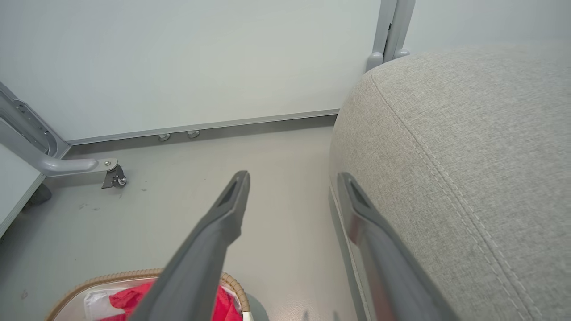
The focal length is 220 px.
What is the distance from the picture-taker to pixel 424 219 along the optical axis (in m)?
0.18

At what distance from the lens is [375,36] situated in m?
0.53

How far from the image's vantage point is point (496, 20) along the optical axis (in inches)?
19.98

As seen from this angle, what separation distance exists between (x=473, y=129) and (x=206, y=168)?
0.62m

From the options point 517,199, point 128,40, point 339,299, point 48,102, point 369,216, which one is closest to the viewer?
point 369,216

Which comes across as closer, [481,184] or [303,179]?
[481,184]

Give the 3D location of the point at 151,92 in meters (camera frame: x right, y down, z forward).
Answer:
(-0.366, -0.184, 0.587)

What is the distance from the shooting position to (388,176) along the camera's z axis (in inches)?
8.83

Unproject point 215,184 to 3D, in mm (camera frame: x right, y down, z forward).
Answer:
(-195, 69, 613)

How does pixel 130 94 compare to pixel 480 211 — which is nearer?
pixel 480 211

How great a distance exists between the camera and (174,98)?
23.88 inches

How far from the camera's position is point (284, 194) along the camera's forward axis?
57.4 centimetres

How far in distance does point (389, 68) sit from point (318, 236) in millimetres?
360

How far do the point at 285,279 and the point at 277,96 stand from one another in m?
0.47

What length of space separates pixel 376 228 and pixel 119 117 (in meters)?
0.78

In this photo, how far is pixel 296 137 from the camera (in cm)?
71.7

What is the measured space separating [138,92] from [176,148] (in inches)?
8.32

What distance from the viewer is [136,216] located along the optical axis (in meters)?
0.57

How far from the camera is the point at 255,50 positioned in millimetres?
530

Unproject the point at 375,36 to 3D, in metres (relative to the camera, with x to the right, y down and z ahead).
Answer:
(0.219, -0.303, 0.526)

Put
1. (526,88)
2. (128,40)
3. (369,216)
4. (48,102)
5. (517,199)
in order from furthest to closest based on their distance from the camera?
(48,102), (128,40), (526,88), (517,199), (369,216)

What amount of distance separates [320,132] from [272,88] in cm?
22.1

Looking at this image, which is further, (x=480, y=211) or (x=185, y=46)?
(x=185, y=46)
